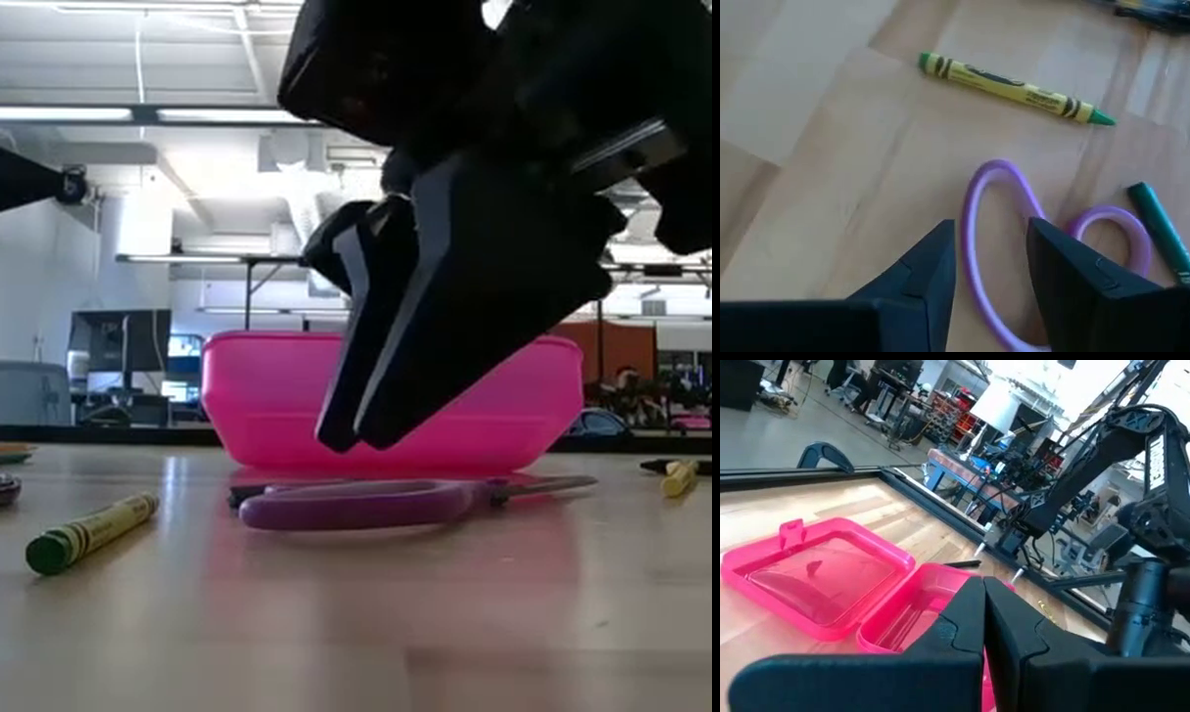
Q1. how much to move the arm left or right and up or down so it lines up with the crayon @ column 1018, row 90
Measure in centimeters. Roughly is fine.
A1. 2 cm right; 4 cm up

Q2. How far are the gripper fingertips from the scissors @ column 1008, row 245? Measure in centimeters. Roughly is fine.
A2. 3 cm

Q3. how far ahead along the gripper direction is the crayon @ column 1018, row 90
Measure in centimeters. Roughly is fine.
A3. 5 cm

